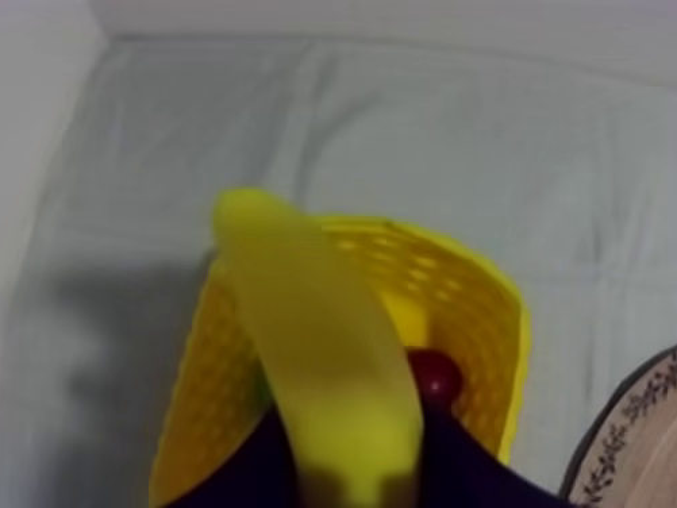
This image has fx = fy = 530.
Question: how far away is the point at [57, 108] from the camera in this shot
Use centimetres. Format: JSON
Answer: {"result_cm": 49.1}

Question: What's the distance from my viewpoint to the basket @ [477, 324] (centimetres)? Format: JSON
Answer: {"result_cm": 34.2}

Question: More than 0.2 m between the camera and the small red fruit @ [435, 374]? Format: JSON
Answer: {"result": true}

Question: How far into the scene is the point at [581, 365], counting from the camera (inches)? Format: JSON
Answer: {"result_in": 15.4}

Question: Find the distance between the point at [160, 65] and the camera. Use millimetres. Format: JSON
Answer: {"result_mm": 509}

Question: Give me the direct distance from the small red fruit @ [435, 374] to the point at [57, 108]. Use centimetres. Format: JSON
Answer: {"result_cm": 46.4}

